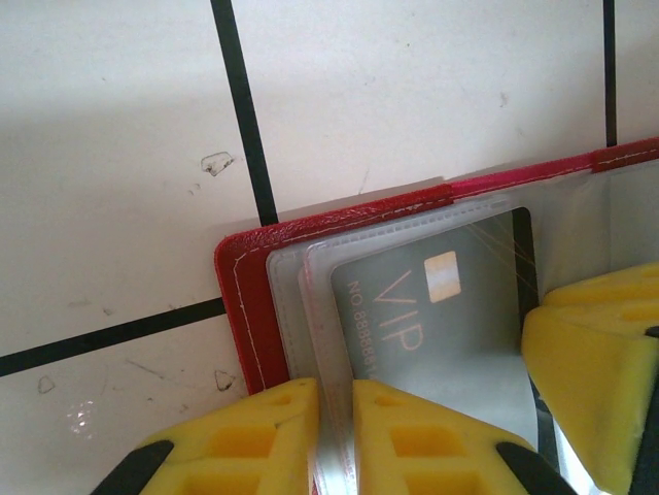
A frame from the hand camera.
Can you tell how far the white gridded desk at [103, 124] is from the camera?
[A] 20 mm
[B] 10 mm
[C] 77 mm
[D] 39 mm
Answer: [C]
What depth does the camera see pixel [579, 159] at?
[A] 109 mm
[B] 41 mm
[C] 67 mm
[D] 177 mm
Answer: [A]
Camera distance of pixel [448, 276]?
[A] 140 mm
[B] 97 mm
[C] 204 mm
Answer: [B]
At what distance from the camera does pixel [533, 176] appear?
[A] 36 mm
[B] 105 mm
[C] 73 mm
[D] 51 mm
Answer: [B]
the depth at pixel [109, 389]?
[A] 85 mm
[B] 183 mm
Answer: [A]
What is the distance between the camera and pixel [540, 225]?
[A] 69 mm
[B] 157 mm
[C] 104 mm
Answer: [C]
